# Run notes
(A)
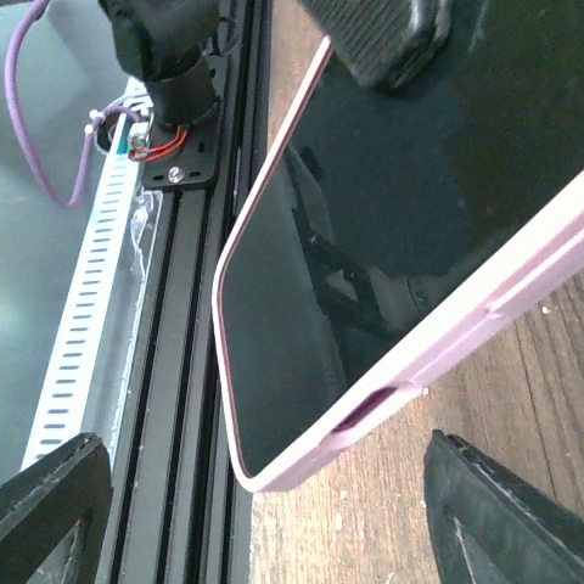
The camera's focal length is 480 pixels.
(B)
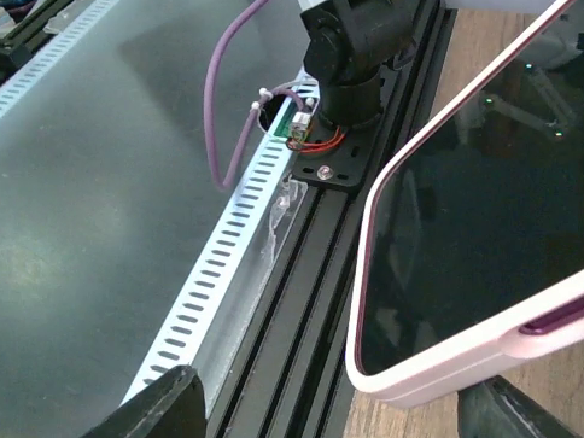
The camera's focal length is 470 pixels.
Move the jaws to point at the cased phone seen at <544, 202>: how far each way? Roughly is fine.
Right: 4 cm; up: 4 cm
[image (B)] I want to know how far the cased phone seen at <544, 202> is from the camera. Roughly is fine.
8 cm
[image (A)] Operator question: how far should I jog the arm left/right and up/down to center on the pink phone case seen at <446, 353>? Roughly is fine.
Right: 3 cm; up: 3 cm
